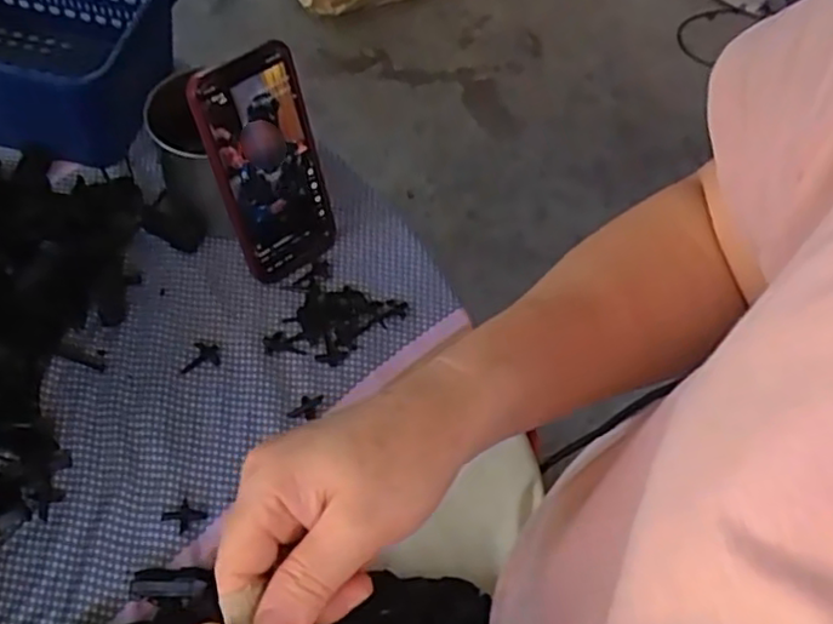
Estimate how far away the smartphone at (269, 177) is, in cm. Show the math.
Opposite edges: (232, 59), (304, 265)
True size across the view ~ 15.3 cm
Size in the image = sqrt((304 - 232)**2 + (265 - 59)**2) = 218 px
Focal length ~ 770 px
Distance = focal length * true size / size in the image = 770 * 15.3 / 218 = 54.0 cm
